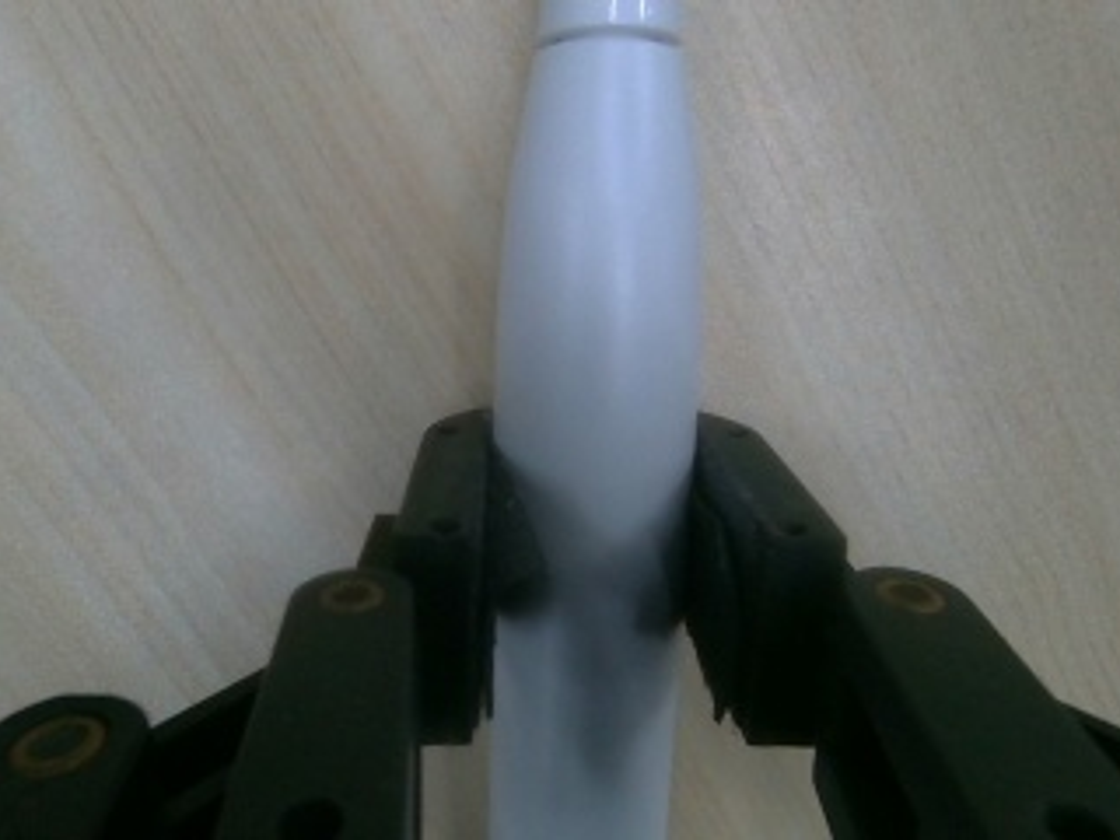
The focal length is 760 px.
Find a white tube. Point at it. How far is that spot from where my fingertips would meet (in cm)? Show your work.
Where the fingertips would meet: at (572, 478), depth ≈ 11.2 cm
White tube: at (600, 285), depth ≈ 8.1 cm
Ahead = object depth - fingertip depth = 8.1 - 11.2 = -3.1 cm
Right of the fingertips ≈ 0.0 cm
Down from the fingertips ≈ -2.3 cm
Straight-line distance = √(ahead² + right² + down²) = √((-3.1)² + 0.0² + (-2.3)²) = 3.9 cm
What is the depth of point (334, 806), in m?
0.048
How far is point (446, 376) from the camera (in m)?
0.109
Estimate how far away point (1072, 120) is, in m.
0.100
